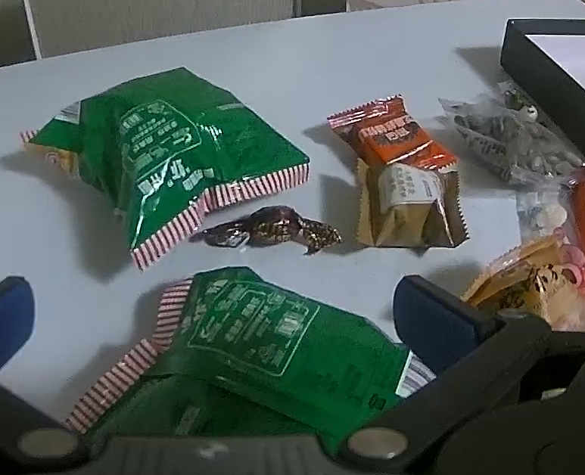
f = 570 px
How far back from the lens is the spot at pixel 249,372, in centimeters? Around 19.8 centimeters.
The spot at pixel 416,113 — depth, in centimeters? Somewhere near 39.6 centimeters.
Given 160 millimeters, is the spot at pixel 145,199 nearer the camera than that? no
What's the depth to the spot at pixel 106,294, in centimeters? Approximately 27.4 centimeters.
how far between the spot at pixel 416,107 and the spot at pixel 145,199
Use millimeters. That's roughly 234 millimeters.
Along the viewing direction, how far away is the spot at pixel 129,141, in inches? Looks like 10.3 inches.
